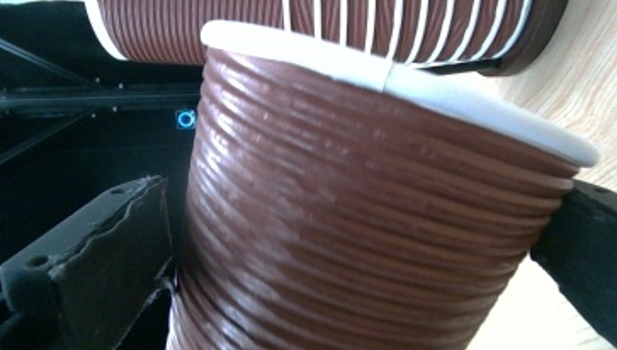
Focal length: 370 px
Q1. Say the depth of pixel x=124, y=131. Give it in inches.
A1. Approximately 57.1 in.

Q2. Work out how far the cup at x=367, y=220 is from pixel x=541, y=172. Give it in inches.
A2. Approximately 1.2 in.

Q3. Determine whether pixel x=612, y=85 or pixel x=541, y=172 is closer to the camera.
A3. Pixel x=541, y=172.

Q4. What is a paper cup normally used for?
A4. A paper cup is normally used for holding beverages, such as coffee or tea.

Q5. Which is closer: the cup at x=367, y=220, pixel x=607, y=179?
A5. The cup at x=367, y=220.

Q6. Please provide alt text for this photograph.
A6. A brown ribbed paper cup with a white rim sits between the dark jaws of a gripper, with more ribbed brown paper cups behind it.

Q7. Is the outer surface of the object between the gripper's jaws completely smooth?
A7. No, its outer surface is ridged rather than smooth.

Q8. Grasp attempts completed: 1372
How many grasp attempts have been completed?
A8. 1372 grasp attempts

